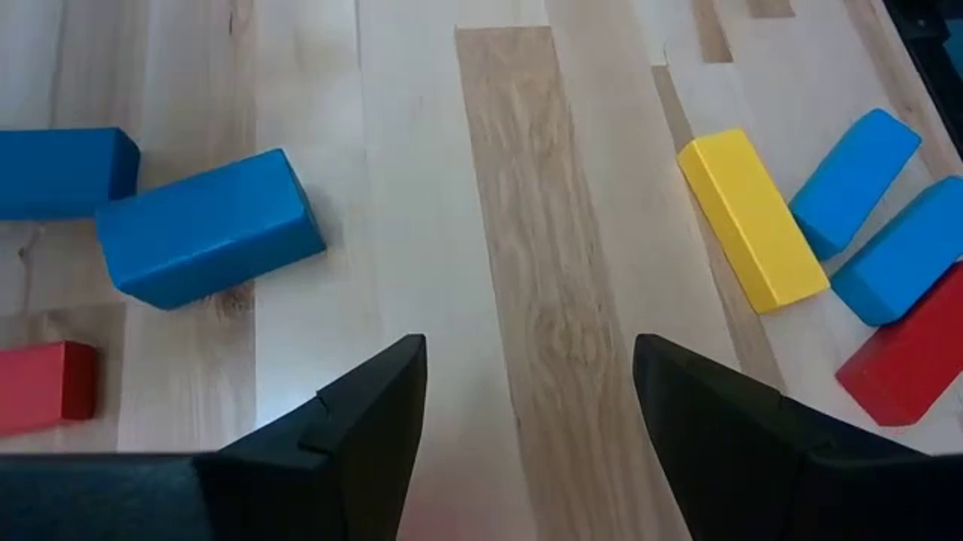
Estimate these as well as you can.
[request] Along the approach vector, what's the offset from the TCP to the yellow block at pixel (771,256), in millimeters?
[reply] 80
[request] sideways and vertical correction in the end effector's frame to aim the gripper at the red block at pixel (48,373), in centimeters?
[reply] 14.4 to the left; 2.3 down
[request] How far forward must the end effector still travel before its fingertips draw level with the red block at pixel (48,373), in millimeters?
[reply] 31
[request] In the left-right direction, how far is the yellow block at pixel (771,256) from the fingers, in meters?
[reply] 0.098 to the right
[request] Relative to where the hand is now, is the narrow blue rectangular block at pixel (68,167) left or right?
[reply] left
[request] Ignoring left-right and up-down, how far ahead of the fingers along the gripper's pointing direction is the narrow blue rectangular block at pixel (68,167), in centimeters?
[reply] 7.4
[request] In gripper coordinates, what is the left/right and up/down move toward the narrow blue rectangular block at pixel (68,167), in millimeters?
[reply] 157 to the left; 33 up
